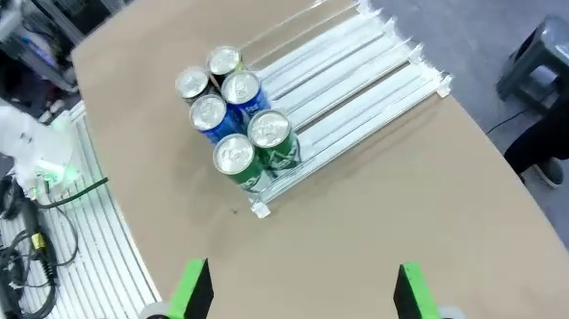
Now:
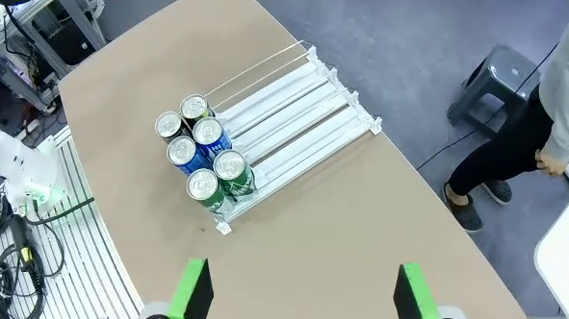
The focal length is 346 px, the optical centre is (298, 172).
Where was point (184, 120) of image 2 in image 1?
[212, 77]
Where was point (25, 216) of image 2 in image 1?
[36, 199]
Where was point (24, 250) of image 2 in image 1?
[35, 236]
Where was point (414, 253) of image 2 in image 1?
[491, 241]
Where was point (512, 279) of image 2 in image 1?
hidden
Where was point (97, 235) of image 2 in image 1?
[114, 219]
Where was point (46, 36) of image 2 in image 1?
[69, 15]
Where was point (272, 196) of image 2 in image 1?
[321, 170]
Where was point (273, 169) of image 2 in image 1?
[323, 137]
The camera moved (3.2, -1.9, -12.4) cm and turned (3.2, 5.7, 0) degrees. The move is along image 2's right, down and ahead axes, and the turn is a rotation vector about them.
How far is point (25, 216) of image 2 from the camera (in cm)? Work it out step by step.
Match in image 1: (36, 199)
Lens distortion: too large to triangulate
Depth: about 76.5 cm
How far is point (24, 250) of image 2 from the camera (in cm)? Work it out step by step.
Match in image 1: (35, 236)
Lens distortion: too large to triangulate
Depth: about 73.7 cm
